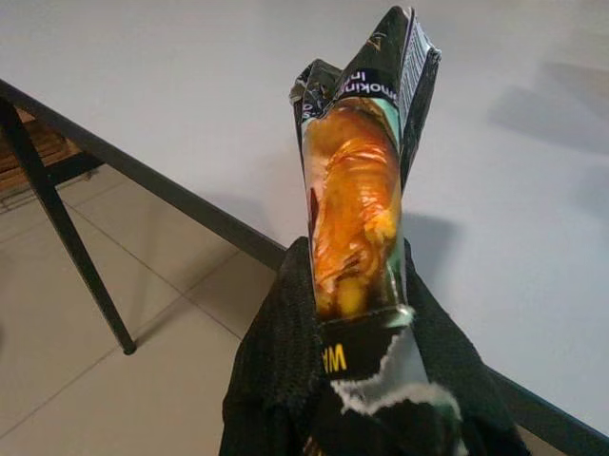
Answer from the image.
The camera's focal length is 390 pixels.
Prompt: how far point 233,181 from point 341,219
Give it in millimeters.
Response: 133 mm.

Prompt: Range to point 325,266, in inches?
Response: 2.5 in.

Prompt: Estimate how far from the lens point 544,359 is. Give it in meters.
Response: 0.125 m.

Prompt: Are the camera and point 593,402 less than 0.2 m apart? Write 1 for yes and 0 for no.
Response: 1

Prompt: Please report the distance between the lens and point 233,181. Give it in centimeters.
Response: 18.8 cm.

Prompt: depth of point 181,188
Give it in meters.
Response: 0.186 m.

